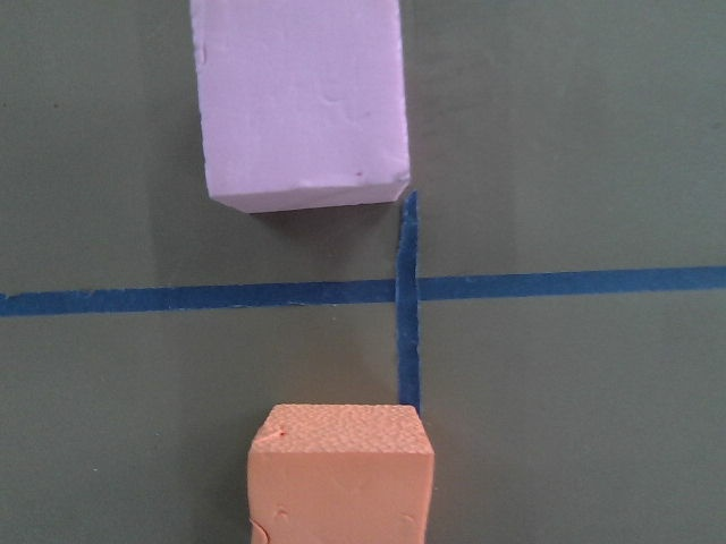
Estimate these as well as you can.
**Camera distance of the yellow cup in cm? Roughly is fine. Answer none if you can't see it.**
none

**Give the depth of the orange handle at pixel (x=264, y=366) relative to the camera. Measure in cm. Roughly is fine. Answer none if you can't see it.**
none

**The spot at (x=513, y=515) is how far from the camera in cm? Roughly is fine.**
22cm.

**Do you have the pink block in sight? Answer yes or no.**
Yes.

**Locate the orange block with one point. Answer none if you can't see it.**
(x=340, y=475)

